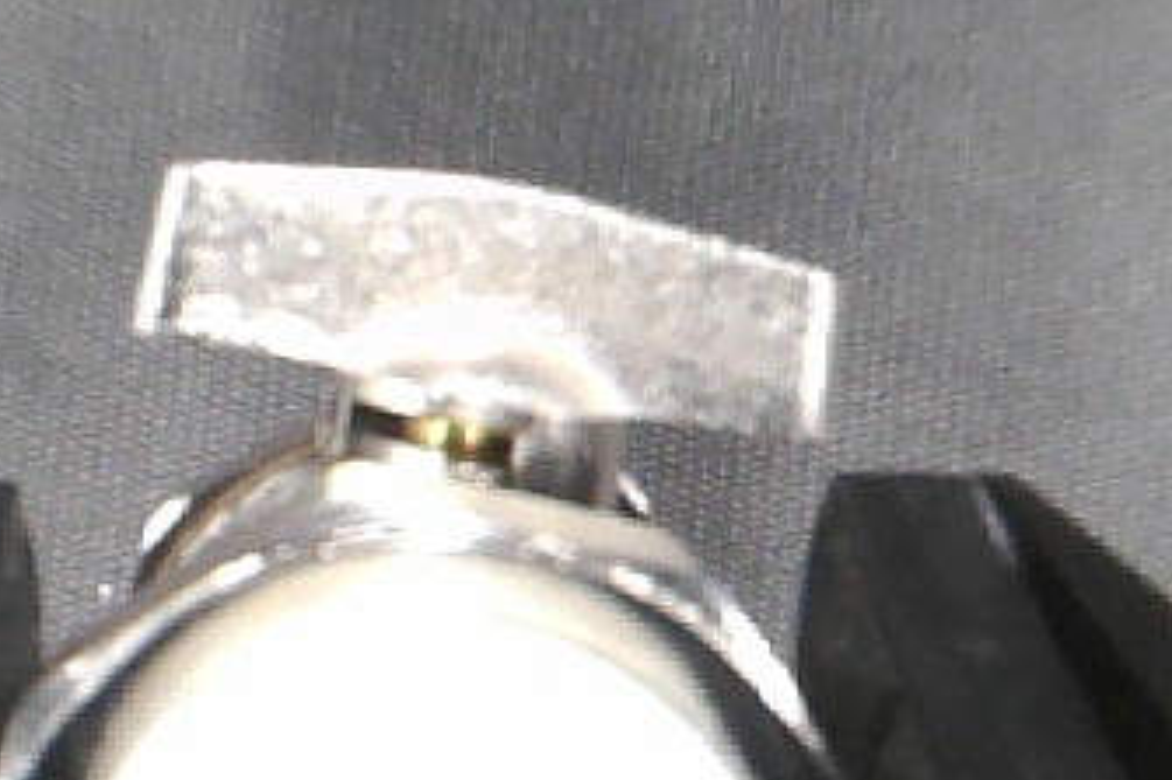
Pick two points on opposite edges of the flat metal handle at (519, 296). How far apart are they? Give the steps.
Real span ≈ 4.5 cm
Endpoints: (150, 234), (826, 349)
Span in pixels = sqrt((826 - 150)^2 + (349 - 234)^2) = 686 px
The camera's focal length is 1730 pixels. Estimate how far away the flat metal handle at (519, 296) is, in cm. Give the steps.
Distance = focal length * real span / span in pixels = 1730 * 4.5 / 686 = 11.3 cm
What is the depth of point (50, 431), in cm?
25.7
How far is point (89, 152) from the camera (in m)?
0.259
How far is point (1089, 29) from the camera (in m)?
0.258
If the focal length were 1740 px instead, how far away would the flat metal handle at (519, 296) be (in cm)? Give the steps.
Distance = focal length * real span / span in pixels = 1740 * 4.5 / 686 = 11.4 cm
